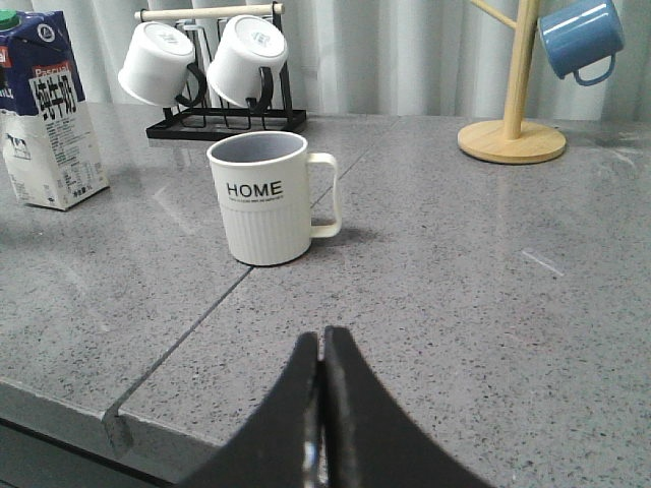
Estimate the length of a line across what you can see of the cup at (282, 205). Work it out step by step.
True size ≈ 11.5 cm
Opposite edges: (265, 131), (295, 257)
Size in pixels = √((295 − 265)² + (257 − 131)²) = 130 px
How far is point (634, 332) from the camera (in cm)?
33.1
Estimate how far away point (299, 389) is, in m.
0.086
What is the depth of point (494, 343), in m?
0.333
